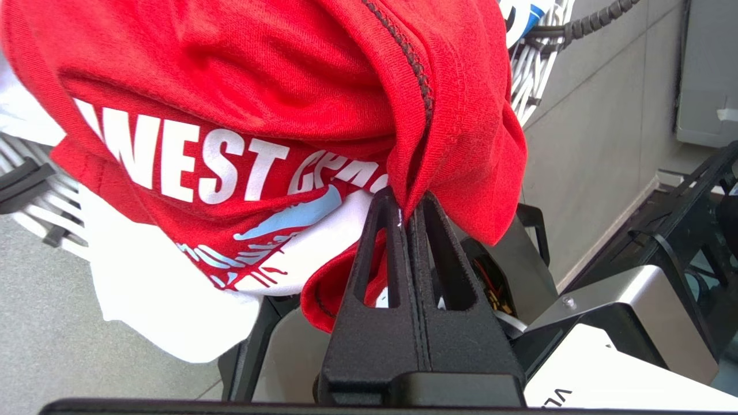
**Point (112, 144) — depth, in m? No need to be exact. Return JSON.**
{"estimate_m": 0.12}

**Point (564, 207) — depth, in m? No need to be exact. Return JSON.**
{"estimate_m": 1.06}

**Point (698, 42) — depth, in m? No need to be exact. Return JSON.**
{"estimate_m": 1.08}

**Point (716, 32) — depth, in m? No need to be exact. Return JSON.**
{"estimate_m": 1.03}

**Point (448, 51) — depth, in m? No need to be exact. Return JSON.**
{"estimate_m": 0.10}

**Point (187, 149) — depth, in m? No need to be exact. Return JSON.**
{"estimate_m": 0.12}

